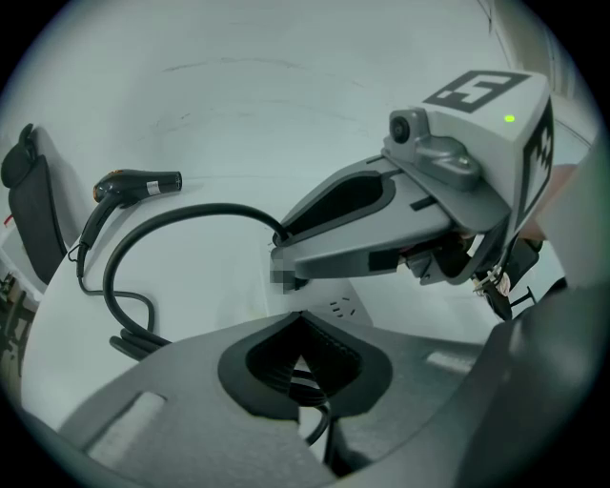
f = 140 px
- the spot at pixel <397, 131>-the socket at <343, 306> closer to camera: The spot at pixel <397, 131>.
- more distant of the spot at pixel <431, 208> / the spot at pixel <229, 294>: The spot at pixel <229, 294>.
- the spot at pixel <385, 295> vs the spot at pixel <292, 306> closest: The spot at pixel <292, 306>.
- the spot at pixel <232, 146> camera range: 32.0 cm.
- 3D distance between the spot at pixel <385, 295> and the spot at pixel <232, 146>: 47.3 cm.
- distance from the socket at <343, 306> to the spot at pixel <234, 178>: 41.3 cm.
